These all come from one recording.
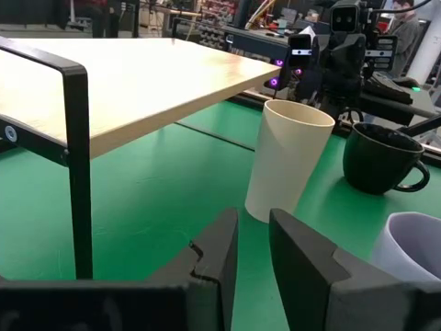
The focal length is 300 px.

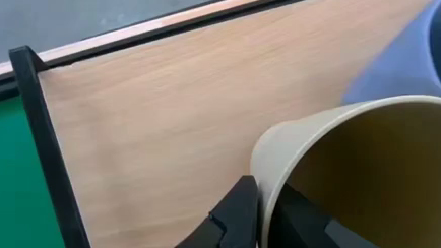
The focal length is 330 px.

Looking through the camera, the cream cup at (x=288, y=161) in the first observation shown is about 30.7cm away.
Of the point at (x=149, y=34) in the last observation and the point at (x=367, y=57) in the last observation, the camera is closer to the point at (x=367, y=57) in the last observation.
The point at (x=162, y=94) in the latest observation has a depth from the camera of 23.3cm.
